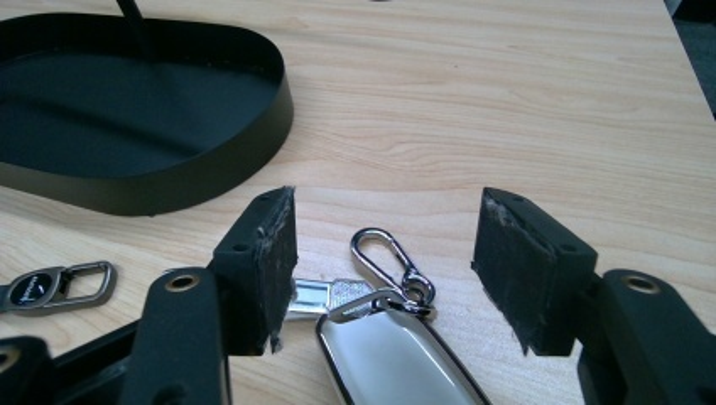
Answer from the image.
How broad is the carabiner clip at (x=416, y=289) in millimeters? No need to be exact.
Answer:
approx. 16 mm
